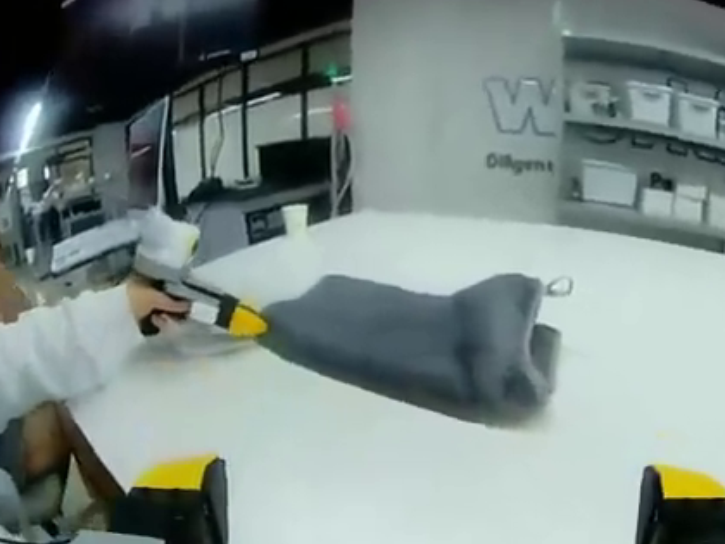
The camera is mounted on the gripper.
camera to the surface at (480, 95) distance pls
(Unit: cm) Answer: 251.5
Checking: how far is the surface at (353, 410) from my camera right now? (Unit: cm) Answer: 31.4
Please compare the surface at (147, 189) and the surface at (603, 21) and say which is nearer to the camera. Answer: surface at (147, 189)
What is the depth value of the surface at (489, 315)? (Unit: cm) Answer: 35.0
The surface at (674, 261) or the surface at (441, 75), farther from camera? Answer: surface at (441, 75)
